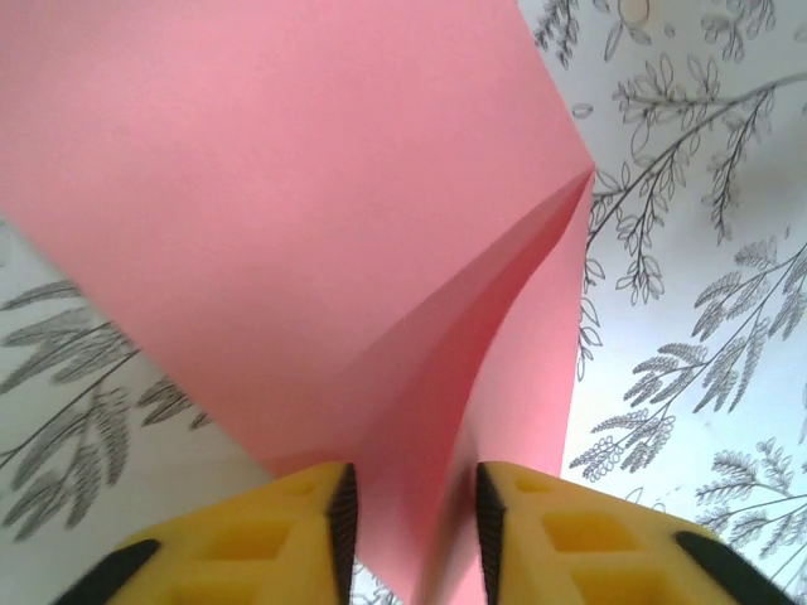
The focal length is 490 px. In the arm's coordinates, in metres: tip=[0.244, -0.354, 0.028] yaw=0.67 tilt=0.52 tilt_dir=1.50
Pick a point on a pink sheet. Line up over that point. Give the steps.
Pink sheet: pixel (315, 227)
Spot straight below the gripper: (398, 461)
Gap right in the picture ≈ -0.016 m
Gap up in the picture ≈ 0.049 m
Picture right, in the arm's axes = (cos(yaw), sin(yaw)) = (cos(0.67), sin(0.67)) = (0.784, 0.621)
Picture up, in the arm's axes = (-sin(yaw), cos(yaw)) = (-0.621, 0.784)
Move = gap right × picture right + gap up × picture up = -0.016 × (0.784, 0.621) + 0.049 × (-0.621, 0.784) = (-0.043, 0.028) m
Goal = tip + move = (0.244, -0.354) + (-0.043, 0.028) = (0.201, -0.326) m
Distance to move = √((-0.043)² + 0.028²) = 0.051 m
Lined up to begin with (within 0.02 m)? 0.051 ≥ 0.02, so no
